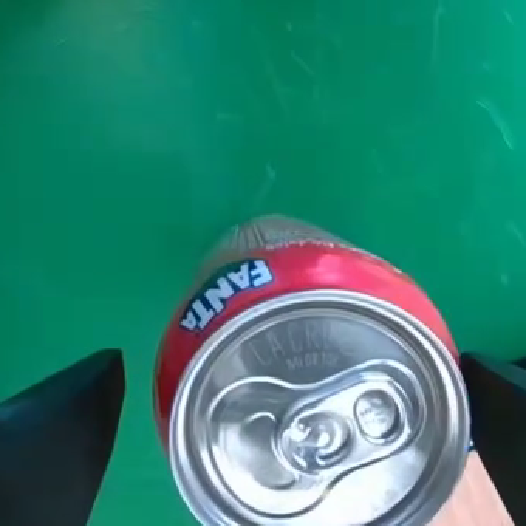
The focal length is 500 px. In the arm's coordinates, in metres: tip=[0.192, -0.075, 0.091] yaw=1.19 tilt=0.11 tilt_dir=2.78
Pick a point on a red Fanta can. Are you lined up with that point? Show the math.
Red Fanta can: at (311, 410)
Spot straight below the gripper: (291, 370)
Gap right in the image ≈ 0.001 m
Gap up in the image ≈ 0.002 m
Image right, in the arm's axes = (cos(yaw), sin(yaw)) = (cos(1.19), sin(1.19)) = (0.372, 0.928)
Image up, in the arm's axes = (-sin(yaw), cos(yaw)) = (-0.928, 0.372)
Move = gap right × image right + gap up × image up = 0.001 × (0.372, 0.928) + 0.002 × (-0.928, 0.372) = (-0.001, 0.002) m
Target = tip + move = (0.192, -0.075) + (-0.001, 0.002) = (0.191, -0.073) m
Distance to move = √((-0.001)² + 0.002²) = 0.002 m
Lined up (within 0.02 m)? 0.002 < 0.02, so yes
